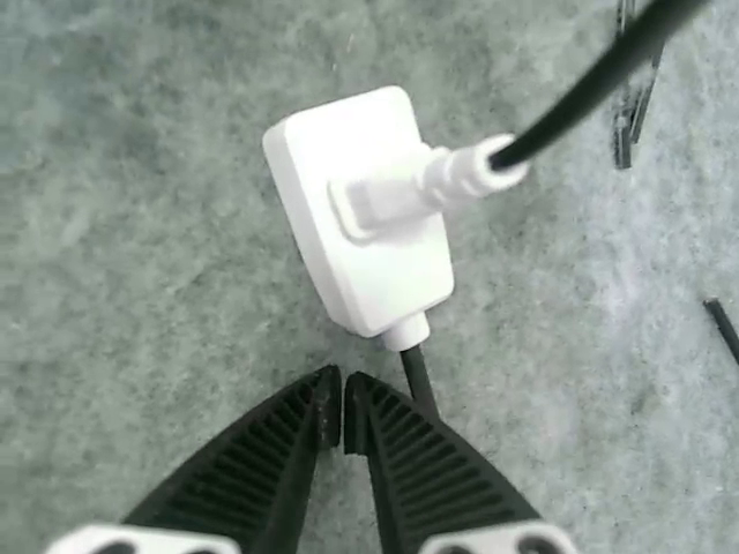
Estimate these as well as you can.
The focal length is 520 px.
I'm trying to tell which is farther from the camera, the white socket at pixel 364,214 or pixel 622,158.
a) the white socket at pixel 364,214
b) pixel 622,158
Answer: b
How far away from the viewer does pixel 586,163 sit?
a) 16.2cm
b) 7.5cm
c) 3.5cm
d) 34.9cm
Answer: a
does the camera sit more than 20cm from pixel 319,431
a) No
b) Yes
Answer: a
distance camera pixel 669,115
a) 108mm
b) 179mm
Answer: b
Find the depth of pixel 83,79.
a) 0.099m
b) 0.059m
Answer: a
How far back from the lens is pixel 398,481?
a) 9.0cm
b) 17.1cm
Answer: a
